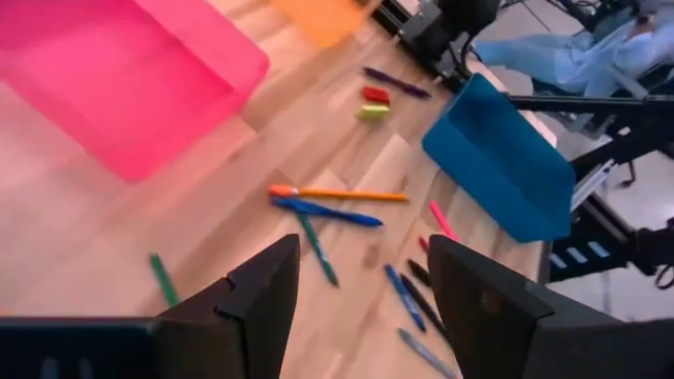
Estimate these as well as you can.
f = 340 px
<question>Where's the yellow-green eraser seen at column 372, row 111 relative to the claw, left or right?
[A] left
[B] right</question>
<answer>B</answer>
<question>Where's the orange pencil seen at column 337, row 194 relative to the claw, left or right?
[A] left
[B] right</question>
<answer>A</answer>
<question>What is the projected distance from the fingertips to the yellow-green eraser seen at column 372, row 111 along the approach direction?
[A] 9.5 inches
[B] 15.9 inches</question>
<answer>B</answer>
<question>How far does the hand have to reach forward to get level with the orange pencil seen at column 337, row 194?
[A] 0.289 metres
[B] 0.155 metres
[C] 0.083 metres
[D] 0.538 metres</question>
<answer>A</answer>
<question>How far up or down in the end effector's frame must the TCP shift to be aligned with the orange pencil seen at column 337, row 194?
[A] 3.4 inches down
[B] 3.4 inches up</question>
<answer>A</answer>
